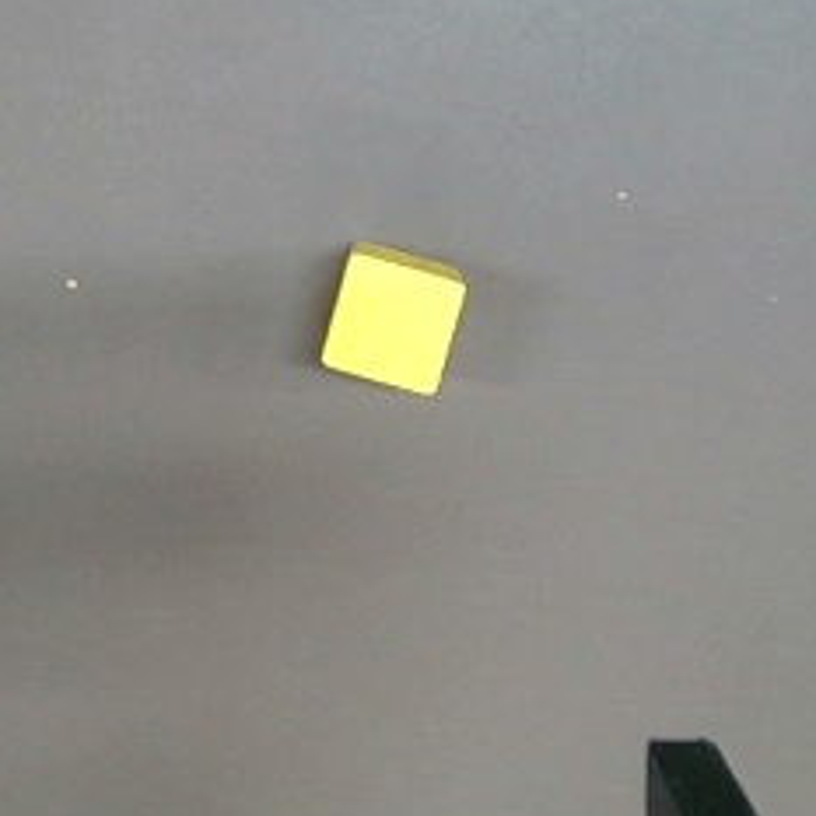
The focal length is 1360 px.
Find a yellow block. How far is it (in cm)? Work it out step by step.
Position in the image: (390, 320)
Edge pixels: (377, 382), (411, 253)
Apparent size = √((411 - 377)² + (382 - 253)²) = 133 px
Actual size ≈ 5.5 cm
Depth = focal length · actual size / apparent size = 1360 · 5.5 / 133 = 56.2 cm
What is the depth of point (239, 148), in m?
0.596
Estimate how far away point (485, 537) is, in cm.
61.7
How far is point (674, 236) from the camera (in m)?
0.593
